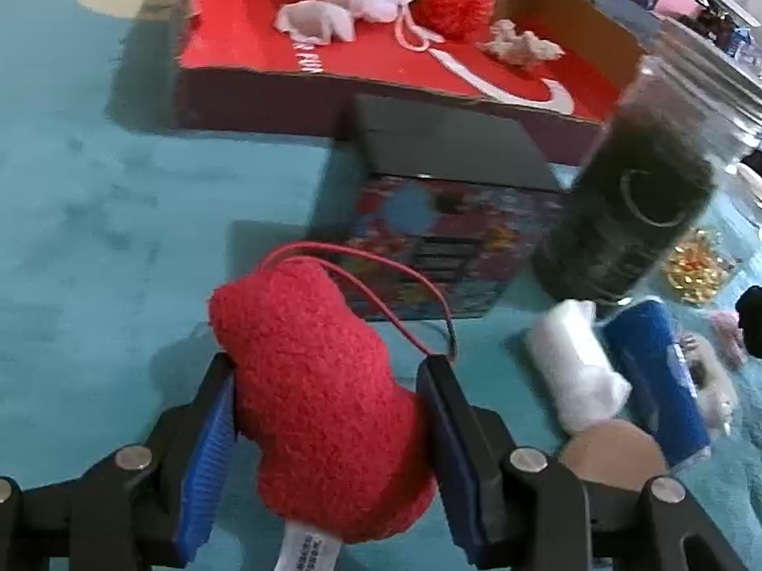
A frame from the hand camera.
Moving your eyes downward from the top of the picture, which do you hit first: the red yarn ball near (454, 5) or the red fleecy plush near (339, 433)?

the red yarn ball

Working up from the photo's lower edge, would the red fleecy plush be met later than the red yarn ball?

no

If a detector's box for the red yarn ball landed squarely on the red fleecy plush, is the box displaced to the left or right of where it belongs?

left

If I put my fingers on the left side of the red fleecy plush, from the camera's view, are they between the red fleecy plush and the red yarn ball?

no

